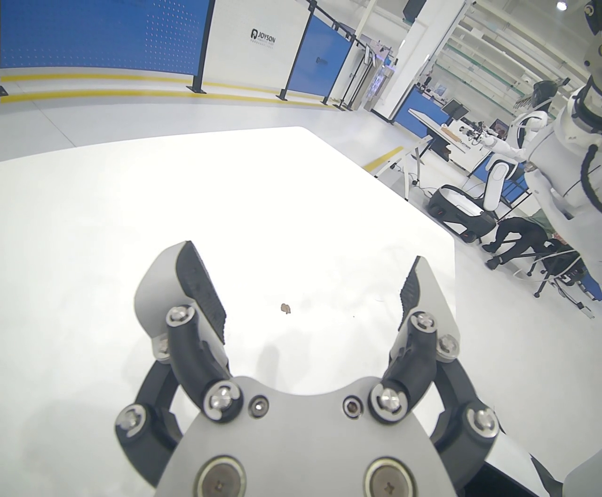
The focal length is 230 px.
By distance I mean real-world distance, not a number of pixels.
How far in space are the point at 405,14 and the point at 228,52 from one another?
4078 mm

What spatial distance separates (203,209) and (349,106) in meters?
5.161

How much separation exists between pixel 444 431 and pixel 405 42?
6.092 meters

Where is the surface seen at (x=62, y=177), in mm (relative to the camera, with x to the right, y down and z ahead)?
(-277, -81, 235)

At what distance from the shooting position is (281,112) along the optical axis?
2.773 metres

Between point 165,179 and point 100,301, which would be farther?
point 165,179

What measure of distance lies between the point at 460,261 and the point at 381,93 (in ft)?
14.444

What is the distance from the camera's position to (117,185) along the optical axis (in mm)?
265

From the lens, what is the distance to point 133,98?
62.63 inches

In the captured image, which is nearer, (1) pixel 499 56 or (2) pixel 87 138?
(2) pixel 87 138

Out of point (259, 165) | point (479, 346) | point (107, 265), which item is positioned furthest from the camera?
point (479, 346)

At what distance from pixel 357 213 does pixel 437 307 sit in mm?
419

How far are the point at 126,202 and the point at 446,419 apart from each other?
13.29 inches

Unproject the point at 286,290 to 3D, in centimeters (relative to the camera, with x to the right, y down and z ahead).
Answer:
(-2.6, 5.2, 27.8)

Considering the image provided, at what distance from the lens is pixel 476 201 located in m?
2.236

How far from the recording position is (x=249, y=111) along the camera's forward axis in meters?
2.359

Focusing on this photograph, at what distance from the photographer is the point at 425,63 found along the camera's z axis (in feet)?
13.840

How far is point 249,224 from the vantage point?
32.5 centimetres

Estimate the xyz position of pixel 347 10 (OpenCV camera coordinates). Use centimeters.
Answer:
(78.2, -474.4, 414.6)

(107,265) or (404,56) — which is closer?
(107,265)

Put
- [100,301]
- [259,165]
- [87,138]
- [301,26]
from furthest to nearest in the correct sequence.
[301,26] > [87,138] > [259,165] > [100,301]

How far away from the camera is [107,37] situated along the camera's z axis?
1.347m

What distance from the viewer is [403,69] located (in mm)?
4383
